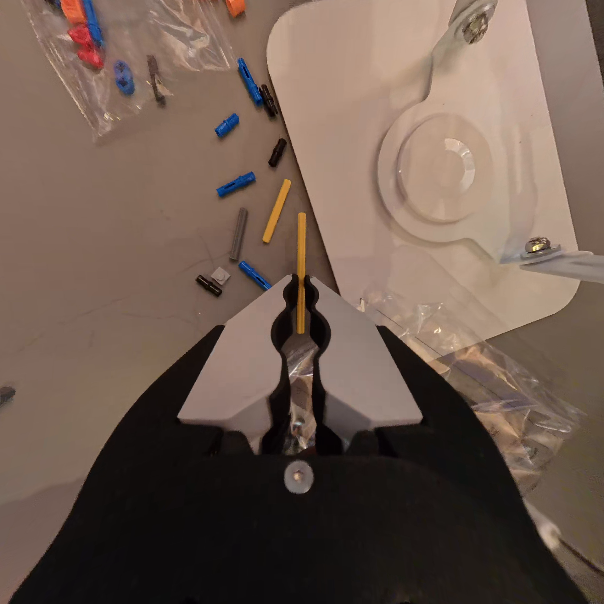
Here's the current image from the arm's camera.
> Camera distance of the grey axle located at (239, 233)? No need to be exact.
That's 15 cm.
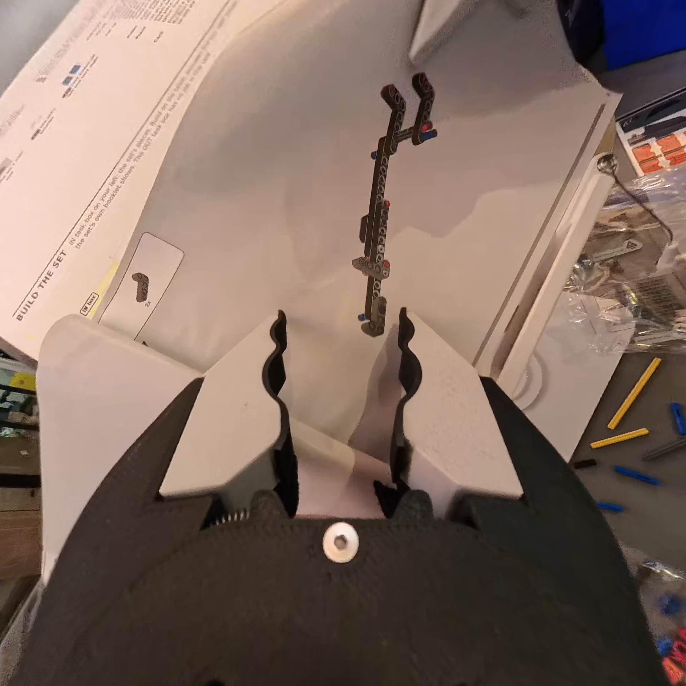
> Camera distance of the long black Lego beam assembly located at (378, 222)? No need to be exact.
That's 16 cm.
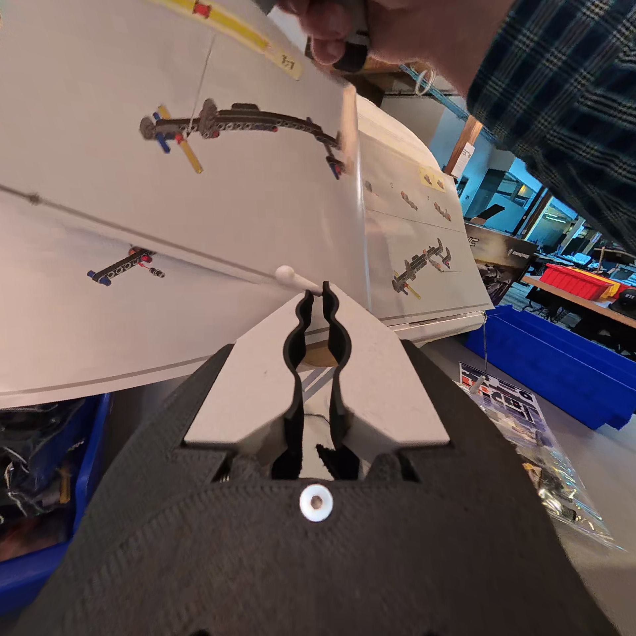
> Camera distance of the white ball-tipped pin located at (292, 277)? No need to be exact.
That's 16 cm.
